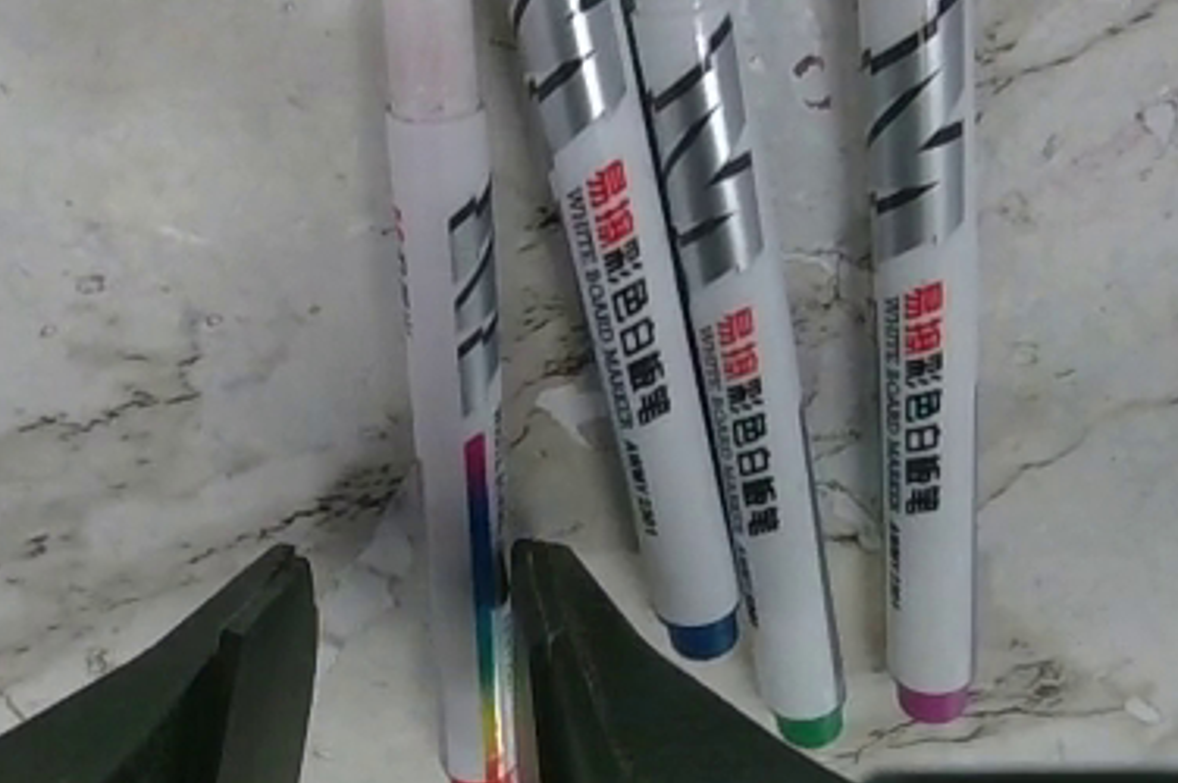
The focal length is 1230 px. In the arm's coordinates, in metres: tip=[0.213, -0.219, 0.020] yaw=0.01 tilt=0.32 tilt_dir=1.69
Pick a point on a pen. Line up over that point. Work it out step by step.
Pen: at (684, 23)
Going straight down, the gripper lands at: (413, 530)
Gap right in the image ~ 0.027 m
Gap up in the image ~ 0.066 m
Image right, in the arm's axes = (cos(yaw), sin(yaw)) = (cos(0.01), sin(0.01)) = (1.000, 0.010)
Image up, in the arm's axes = (-sin(yaw), cos(yaw)) = (-0.010, 1.000)
Move = gap right * image right + gap up * image up = 0.027 * (1.000, 0.010) + 0.066 * (-0.010, 1.000) = (0.026, 0.066) m
New position = tip + move = (0.213, -0.219) + (0.026, 0.066) = (0.239, -0.153) m
Distance to move = sqrt(0.026**2 + 0.066**2) = 0.071 m
Lined up to begin with (within 0.02 m)? 0.071 >= 0.02, so no
